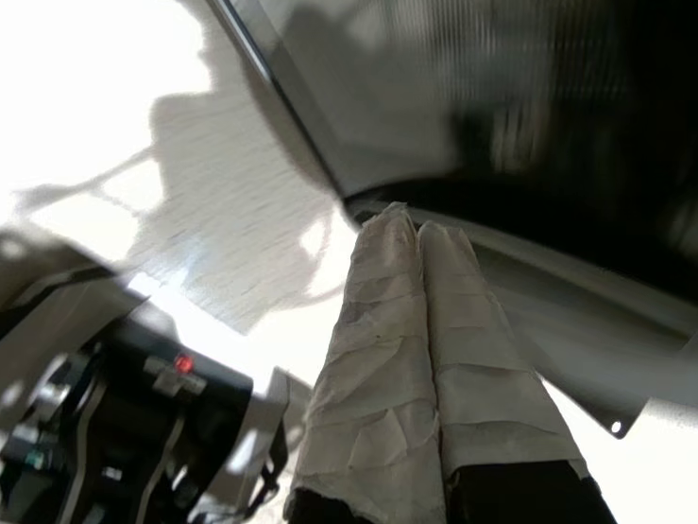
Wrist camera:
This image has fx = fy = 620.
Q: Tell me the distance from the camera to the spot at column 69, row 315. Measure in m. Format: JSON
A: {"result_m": 0.931}
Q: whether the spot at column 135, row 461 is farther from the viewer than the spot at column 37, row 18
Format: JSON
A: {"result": true}
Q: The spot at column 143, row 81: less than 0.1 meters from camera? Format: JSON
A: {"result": false}
